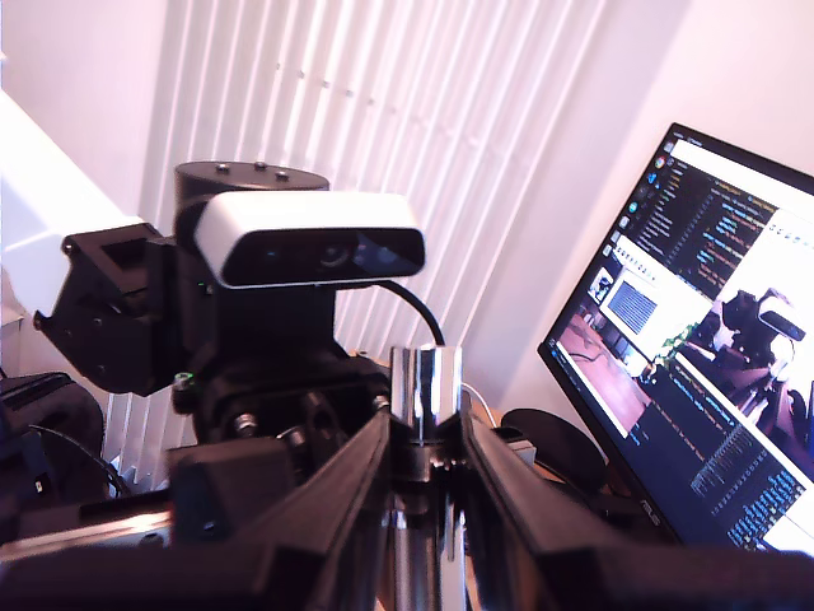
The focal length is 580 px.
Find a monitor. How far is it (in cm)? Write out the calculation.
Pixel: (677, 346)
Opposite edges: (676, 124), (676, 536)
Size in the image = 536 - 124 = 412 px
Actual size ≈ 48.2 cm
Distance = focal length * actual size / size in the image = 580 * 48.2 / 412 = 67.9 cm
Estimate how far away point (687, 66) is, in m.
0.743
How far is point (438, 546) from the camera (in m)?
0.129
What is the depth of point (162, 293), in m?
0.250
